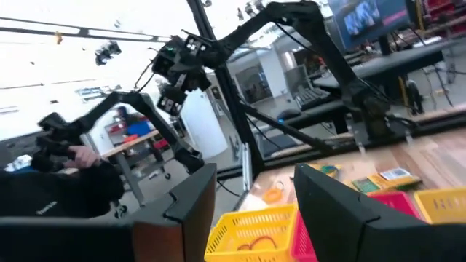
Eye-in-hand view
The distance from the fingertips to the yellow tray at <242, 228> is 38.2 cm.
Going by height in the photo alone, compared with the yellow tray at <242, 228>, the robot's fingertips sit higher.
